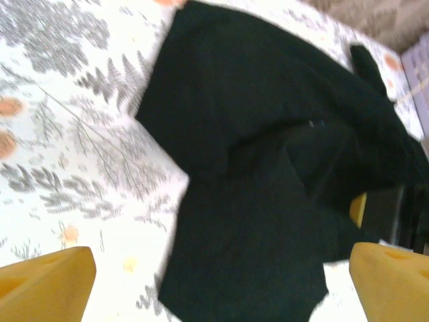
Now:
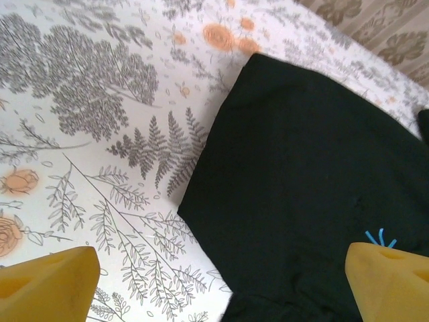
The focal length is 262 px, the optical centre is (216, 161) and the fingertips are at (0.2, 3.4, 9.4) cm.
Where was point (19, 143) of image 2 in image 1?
[1, 80]
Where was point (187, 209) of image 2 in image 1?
[143, 115]
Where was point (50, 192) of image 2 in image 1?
[33, 114]
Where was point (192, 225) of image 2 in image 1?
[149, 126]
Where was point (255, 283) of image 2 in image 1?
[205, 169]
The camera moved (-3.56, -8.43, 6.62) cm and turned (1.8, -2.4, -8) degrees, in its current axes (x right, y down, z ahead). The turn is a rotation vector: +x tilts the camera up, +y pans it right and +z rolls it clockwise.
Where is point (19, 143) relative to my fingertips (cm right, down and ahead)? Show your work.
In image 1: (1, 80)
Lens distortion: small
With the camera's turn undone = (1, 80) rotated by (-1.8, 2.4, 8) degrees = (33, 64)
Disparity in y = 64 - 143 = -79 px
Pixels from centre = 64 - 161 = -97 px
Depth = (focal length * move down - pixels from centre * move ahead) / disparity = (262 * (-8.43) - (-97) * 6.62) / (-79) = (-2208.66 - (-642.14)) / (-79) = -1566.52 / (-79) = 19.8 cm
Right of the camera ≈ -15.1 cm
Down from the camera ≈ -1.4 cm
From the fingertips = (right, down, depth) - fingertips = (-15.1, -1.4, 19.8) - (0.2, 3.4, 9.4) = (-15.3, -4.8, 10.4) cm
Between the fingers? no
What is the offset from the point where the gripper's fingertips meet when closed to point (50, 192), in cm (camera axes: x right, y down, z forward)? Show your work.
In image 1: (33, 114)
Lens distortion: small
With the camera's turn undone = (33, 114) rotated by (-1.8, 2.4, 8) degrees = (57, 100)
Disparity in y = 100 - 192 = -92 px
Pixels from centre = 100 - 161 = -61 px
Depth = (focal length * move down - pixels from centre * move ahead) / disparity = (262 * (-8.43) - (-61) * 6.62) / (-92) = (-2208.66 - (-403.82)) / (-92) = -1804.84 / (-92) = 19.6 cm
Right of the camera ≈ -12.6 cm
Down from the camera ≈ 2.3 cm
From the fingertips = (right, down, depth) - fingertips = (-12.6, 2.3, 19.6) - (0.2, 3.4, 9.4) = (-12.8, -1.1, 10.2) cm
Between the fingers? no
